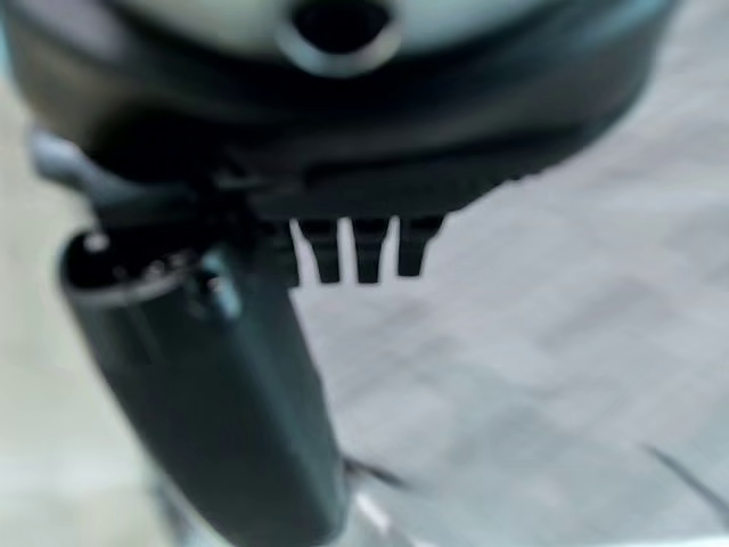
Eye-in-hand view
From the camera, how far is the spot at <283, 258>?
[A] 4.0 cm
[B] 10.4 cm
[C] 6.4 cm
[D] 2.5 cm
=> B
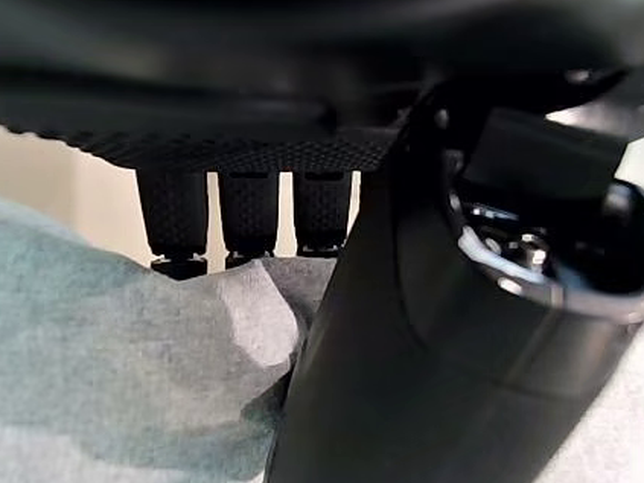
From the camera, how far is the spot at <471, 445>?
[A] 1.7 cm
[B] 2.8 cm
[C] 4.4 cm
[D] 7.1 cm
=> D
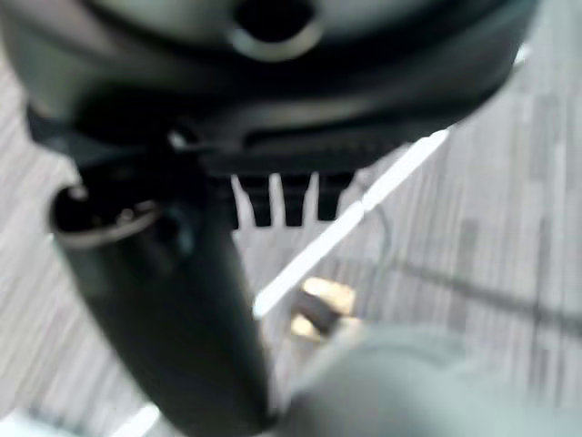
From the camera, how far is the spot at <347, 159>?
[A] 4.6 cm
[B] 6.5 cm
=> B
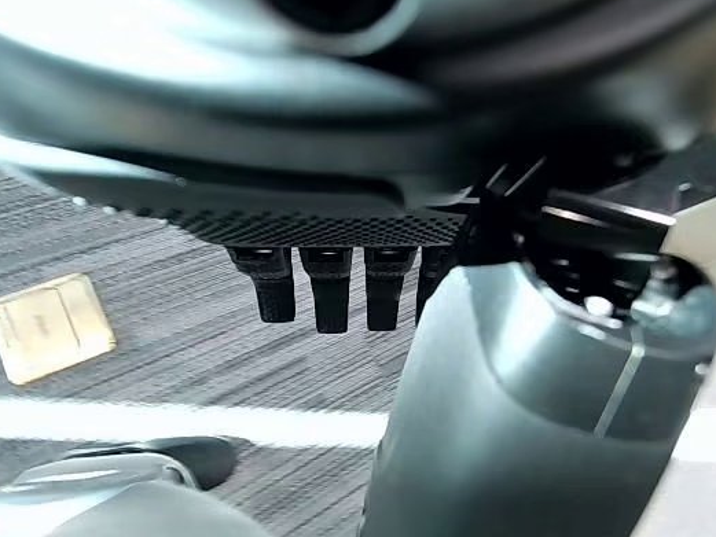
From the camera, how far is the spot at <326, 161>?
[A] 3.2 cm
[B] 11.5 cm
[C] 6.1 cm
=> C
